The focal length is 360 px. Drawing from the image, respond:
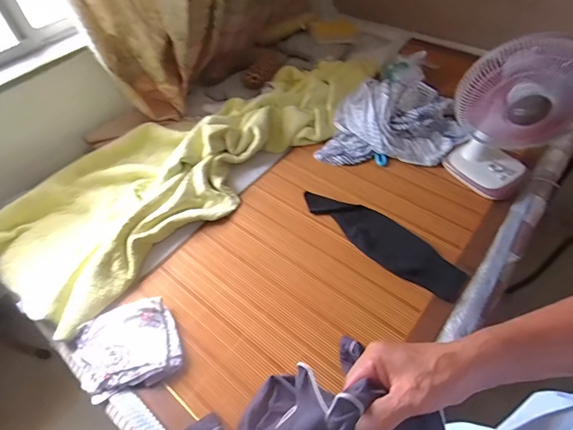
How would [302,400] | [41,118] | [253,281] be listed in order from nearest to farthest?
[302,400]
[253,281]
[41,118]

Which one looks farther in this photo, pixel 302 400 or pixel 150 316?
pixel 150 316

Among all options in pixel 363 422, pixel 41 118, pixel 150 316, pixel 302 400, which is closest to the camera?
pixel 363 422

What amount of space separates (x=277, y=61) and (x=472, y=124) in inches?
43.24

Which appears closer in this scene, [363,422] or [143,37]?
[363,422]

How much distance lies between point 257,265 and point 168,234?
32.3 cm

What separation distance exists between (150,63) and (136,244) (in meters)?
0.764

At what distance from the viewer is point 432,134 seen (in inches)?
56.73

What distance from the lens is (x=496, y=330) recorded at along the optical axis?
13.55 inches

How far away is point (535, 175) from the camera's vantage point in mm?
1328

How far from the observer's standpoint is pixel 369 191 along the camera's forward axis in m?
1.311

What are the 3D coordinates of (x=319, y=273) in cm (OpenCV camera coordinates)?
(9.5, 17.4, 108.6)

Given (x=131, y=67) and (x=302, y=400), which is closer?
(x=302, y=400)

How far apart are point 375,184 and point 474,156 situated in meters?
0.378

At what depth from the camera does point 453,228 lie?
3.946 feet

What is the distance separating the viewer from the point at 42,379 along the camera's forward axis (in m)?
1.363

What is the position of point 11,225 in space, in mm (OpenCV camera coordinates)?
(-955, 37, 1207)

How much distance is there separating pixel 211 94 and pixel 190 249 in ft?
3.029

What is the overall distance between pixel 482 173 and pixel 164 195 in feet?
3.645

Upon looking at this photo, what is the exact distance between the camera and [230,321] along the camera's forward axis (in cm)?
99.6

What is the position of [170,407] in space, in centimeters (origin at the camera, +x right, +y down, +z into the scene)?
(-28.0, 46.1, 85.8)

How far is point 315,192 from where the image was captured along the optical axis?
4.280ft

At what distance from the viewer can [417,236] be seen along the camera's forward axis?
3.887 ft
